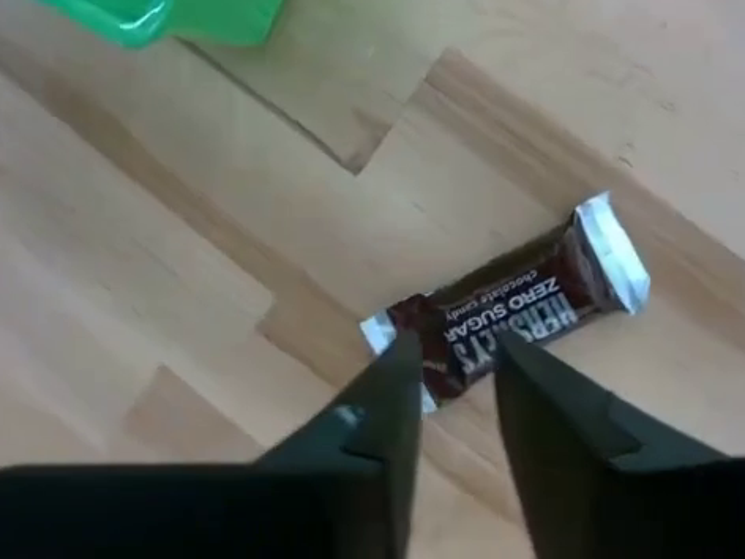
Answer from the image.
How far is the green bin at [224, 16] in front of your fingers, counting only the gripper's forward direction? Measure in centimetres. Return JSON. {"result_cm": 3.3}
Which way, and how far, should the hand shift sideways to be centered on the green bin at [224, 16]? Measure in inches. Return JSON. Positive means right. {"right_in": -2.2}
